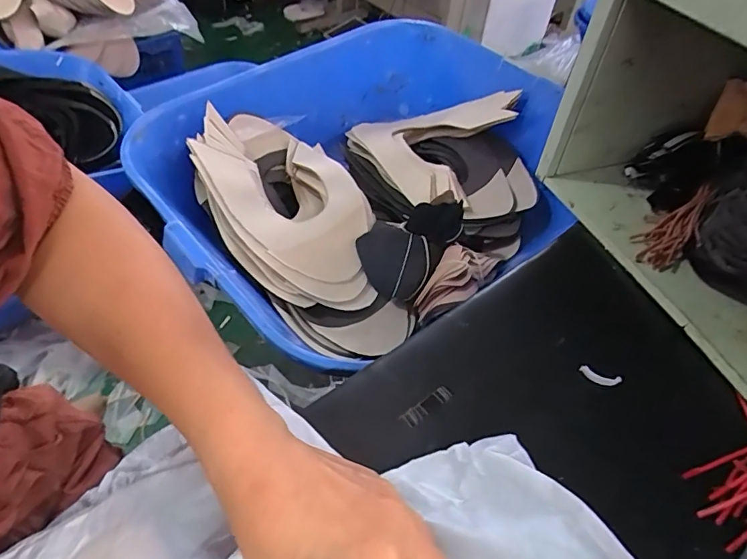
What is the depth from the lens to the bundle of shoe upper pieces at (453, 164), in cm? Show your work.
Edge pixels: (351, 174), (530, 175)
True size across the line of sight ≈ 29.1 cm
Apparent size = √((530 - 351)² + (175 - 174)²) = 179 px
Focal length ≈ 490 px
Depth = focal length × true size / apparent size = 490 × 29.1 / 179 = 79.7 cm
